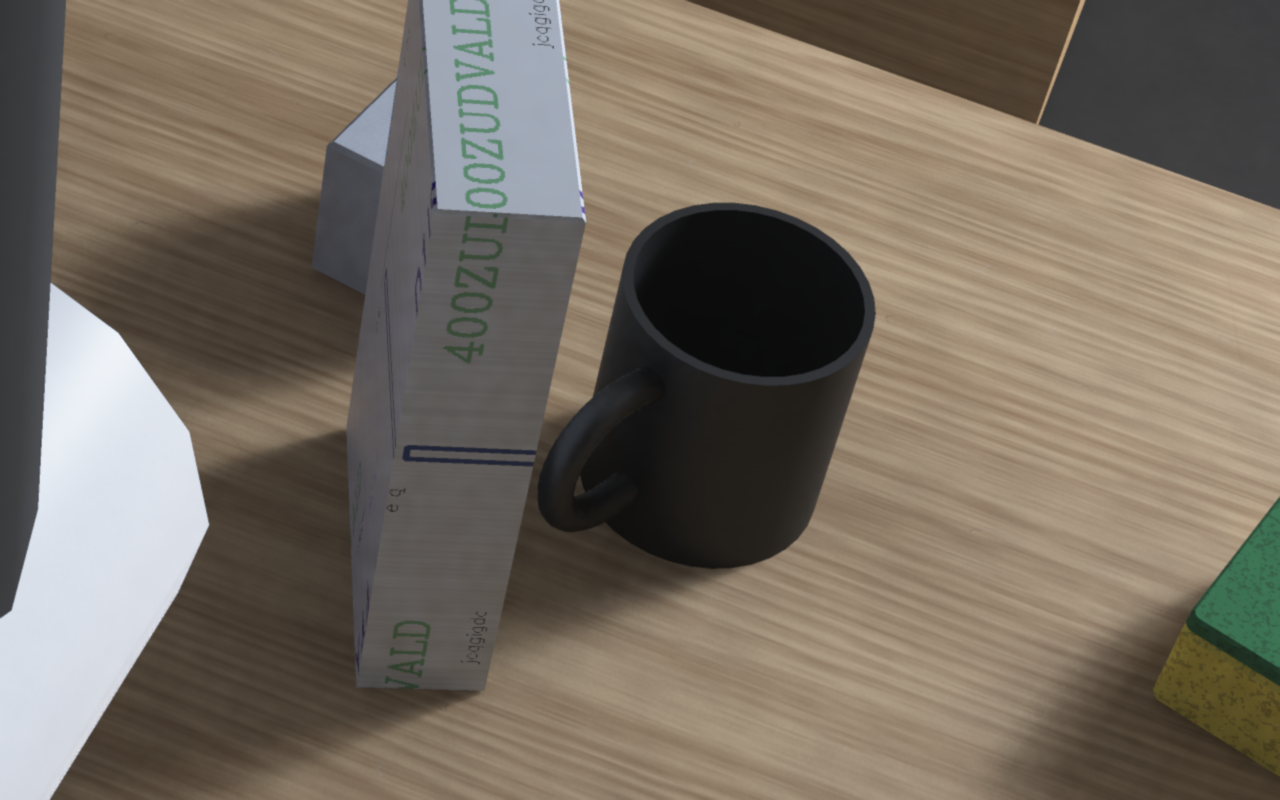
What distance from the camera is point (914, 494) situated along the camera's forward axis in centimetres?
84.3

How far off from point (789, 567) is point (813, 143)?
0.607 feet

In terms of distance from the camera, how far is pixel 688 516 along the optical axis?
795 millimetres

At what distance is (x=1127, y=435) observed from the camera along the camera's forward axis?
2.873 ft

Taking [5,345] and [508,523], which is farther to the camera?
[508,523]

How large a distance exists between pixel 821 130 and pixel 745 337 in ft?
0.45

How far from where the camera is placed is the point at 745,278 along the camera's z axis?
0.82 metres

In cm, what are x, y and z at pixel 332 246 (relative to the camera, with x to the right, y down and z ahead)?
(-9.1, -4.6, 85.3)

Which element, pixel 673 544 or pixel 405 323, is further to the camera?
pixel 673 544

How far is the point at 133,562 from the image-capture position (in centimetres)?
51.9

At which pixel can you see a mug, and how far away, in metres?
(703, 425), 0.769 metres

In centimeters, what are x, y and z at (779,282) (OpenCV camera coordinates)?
(4.0, -3.3, 81.7)

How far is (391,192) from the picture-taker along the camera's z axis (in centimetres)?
72.8

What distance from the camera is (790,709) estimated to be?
780mm

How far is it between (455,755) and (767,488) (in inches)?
4.50

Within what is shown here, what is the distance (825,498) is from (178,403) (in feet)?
0.62

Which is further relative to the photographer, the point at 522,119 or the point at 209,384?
the point at 209,384

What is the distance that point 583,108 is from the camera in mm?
937
